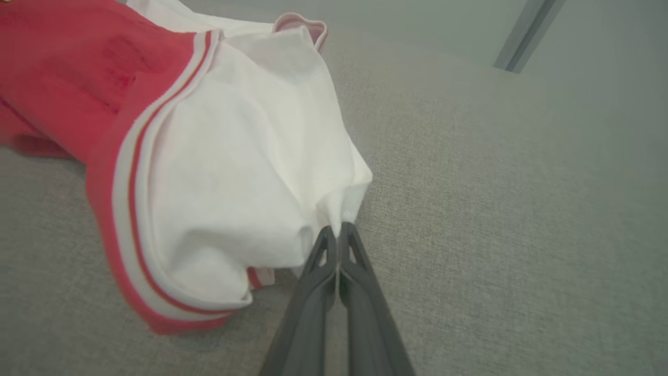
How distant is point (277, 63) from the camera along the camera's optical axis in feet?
0.400

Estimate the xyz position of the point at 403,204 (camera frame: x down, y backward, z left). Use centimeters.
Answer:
(-0.2, -14.3, -3.8)

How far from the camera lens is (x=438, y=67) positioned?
0.841 feet

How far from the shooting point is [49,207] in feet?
0.387

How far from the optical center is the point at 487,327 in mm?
114

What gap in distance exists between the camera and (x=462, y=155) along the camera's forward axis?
0.174 meters

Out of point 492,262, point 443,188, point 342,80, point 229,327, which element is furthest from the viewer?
point 342,80

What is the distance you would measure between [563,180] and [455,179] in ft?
0.294

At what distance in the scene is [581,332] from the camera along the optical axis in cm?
11.7

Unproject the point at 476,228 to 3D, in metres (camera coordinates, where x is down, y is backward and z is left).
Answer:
(0.011, -0.141, -0.079)

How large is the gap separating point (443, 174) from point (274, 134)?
107 mm

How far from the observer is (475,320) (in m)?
0.115

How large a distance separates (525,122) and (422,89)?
93mm

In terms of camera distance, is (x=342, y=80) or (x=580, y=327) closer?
(x=580, y=327)

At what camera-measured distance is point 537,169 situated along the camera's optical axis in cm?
17.9

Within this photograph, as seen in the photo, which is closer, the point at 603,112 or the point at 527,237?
the point at 527,237

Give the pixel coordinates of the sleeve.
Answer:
[235, 172]

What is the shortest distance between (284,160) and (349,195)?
0.031m
